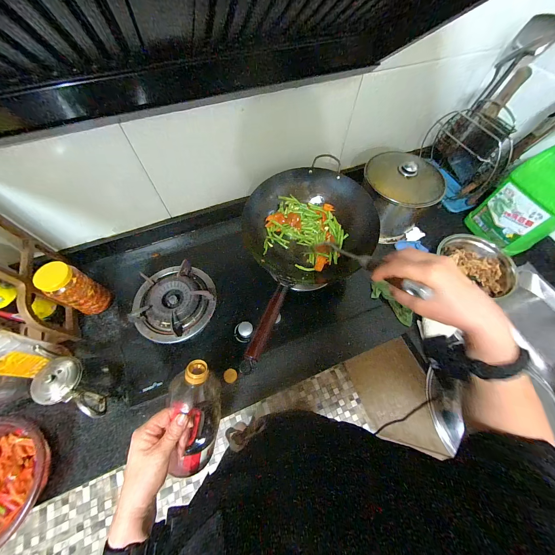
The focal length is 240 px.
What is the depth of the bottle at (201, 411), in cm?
40.1
